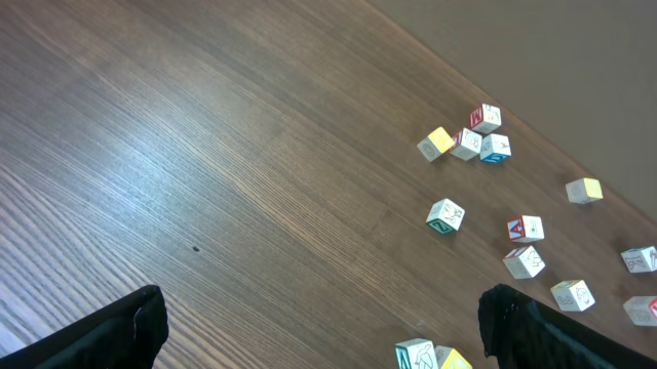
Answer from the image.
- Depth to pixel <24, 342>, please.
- About 11.0 in.
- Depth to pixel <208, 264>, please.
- About 13.3 in.
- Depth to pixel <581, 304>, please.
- About 16.3 in.
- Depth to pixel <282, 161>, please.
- About 15.8 in.
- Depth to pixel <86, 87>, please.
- About 14.4 in.
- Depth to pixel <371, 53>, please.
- About 19.8 in.
